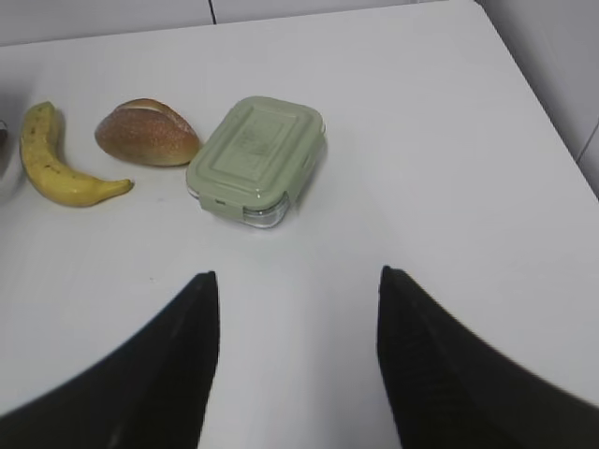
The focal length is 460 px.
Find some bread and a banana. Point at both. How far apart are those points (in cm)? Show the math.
Bread: at (144, 133), depth: about 47.9 cm
Banana: at (69, 187), depth: about 47.3 cm
Difference across the image: about 9.3 cm
Depth difference = 47.9 - 47.3 = 0.6 cm
Distance = sqrt(difference across the image^2 + depth difference^2) = sqrt(9.3^2 + 0.6^2) = 9.3 cm
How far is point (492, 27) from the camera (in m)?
0.644
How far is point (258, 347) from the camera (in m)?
0.386
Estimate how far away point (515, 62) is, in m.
0.634
